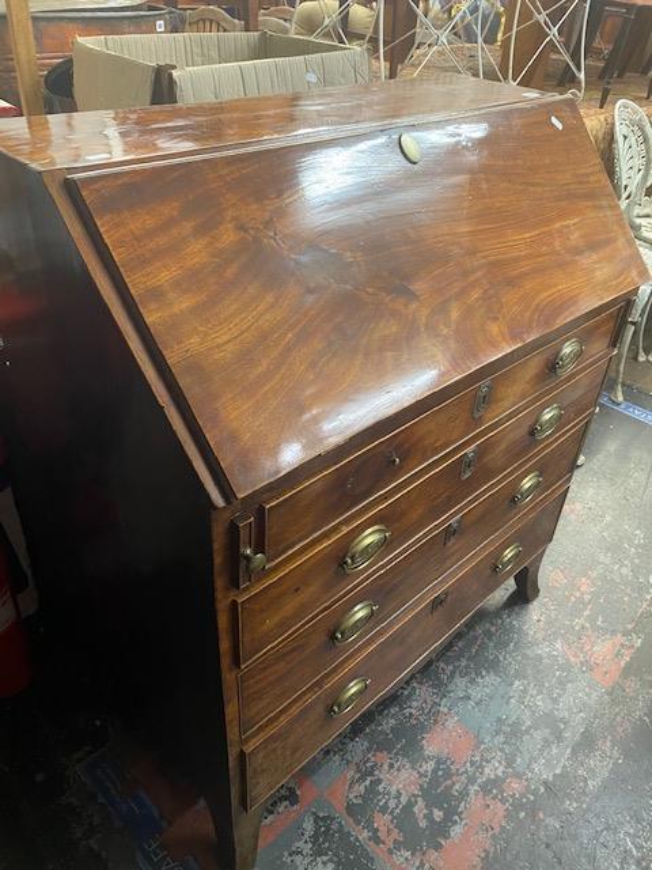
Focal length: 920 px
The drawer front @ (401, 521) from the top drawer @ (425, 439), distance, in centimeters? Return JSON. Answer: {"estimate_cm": 15.9}
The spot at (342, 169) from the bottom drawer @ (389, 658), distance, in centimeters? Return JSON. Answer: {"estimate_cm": 90.9}
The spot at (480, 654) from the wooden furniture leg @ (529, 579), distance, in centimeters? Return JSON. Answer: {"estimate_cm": 22.6}
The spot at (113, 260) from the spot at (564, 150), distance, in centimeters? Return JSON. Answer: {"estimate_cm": 98.4}
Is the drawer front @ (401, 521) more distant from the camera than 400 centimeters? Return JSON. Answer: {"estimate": false}
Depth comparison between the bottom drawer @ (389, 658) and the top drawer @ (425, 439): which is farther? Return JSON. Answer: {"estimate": "bottom drawer"}
